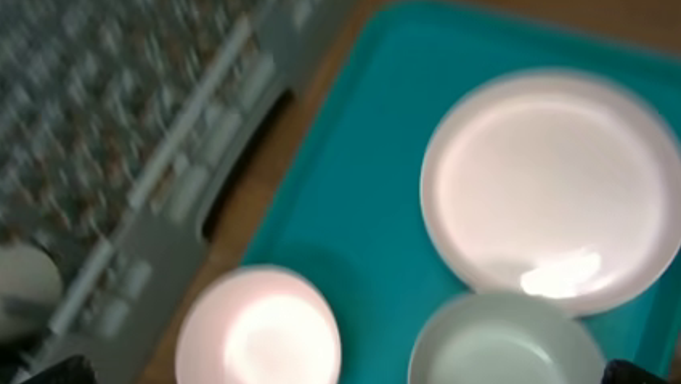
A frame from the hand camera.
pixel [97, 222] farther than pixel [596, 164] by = 0.079 m
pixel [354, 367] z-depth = 0.387 m
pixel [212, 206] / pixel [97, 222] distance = 0.106 m
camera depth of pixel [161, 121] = 0.487 m
